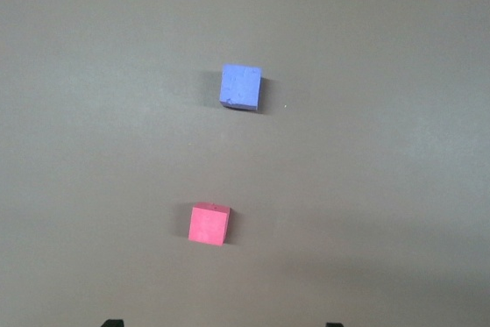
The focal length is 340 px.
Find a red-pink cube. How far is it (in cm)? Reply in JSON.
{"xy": [209, 217], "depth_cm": 58.1}
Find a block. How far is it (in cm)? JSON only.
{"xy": [240, 84], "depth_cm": 54.1}
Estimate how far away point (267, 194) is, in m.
0.630
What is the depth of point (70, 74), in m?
0.603
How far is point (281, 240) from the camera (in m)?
0.645
